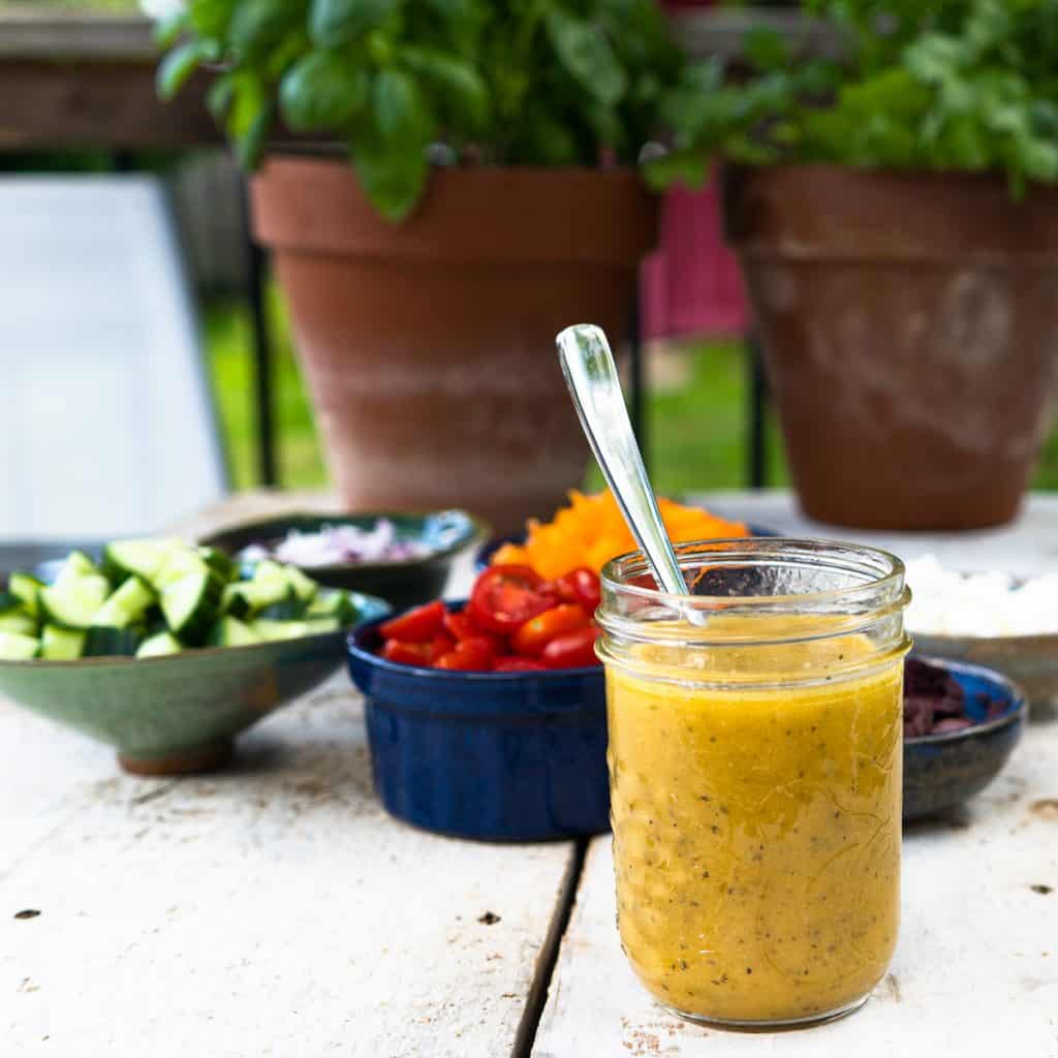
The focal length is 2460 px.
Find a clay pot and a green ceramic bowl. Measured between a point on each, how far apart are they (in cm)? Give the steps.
Clay pot: pixel (449, 325), depth ≈ 106.1 cm
Green ceramic bowl: pixel (375, 574), depth ≈ 84.7 cm
Gap in the image plane ≈ 10.5 cm
Depth gap = 106.1 − 84.7 = 21.4 cm
Distance = √(gap in the image plane² + depth gap²) = √(10.5² + 21.4²) = 23.8 cm
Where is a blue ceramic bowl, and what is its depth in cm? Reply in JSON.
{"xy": [485, 747], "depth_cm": 70.1}
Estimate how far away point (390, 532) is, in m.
0.903
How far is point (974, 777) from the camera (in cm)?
70.0
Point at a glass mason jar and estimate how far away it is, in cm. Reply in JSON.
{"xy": [758, 776], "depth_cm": 58.7}
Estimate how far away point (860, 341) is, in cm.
107.9
